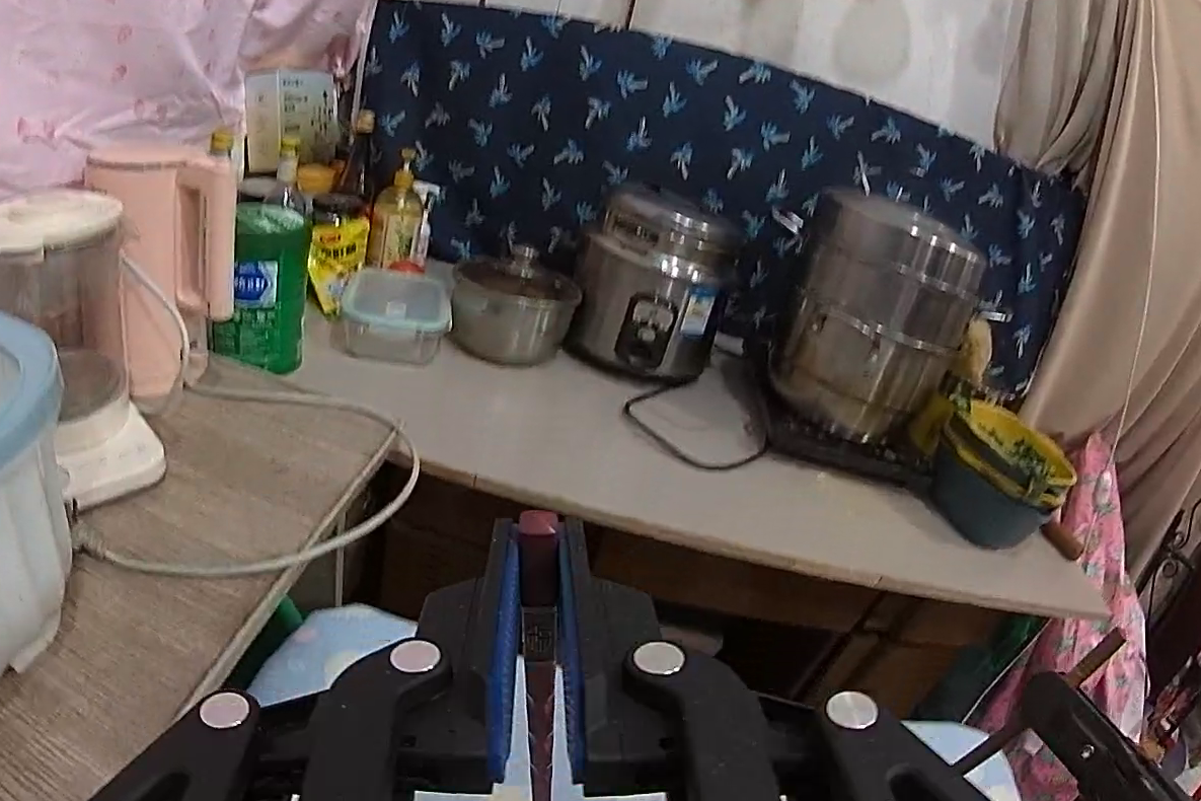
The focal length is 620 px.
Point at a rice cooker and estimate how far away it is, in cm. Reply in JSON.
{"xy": [651, 283], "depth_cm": 84.8}
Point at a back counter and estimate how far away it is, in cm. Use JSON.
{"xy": [635, 463], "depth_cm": 72.3}
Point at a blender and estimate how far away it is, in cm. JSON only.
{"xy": [69, 321], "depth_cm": 39.0}
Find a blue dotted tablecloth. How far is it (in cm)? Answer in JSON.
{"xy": [323, 654], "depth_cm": 43.0}
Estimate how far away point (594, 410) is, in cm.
81.5
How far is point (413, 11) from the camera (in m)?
1.00
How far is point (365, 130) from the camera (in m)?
0.95
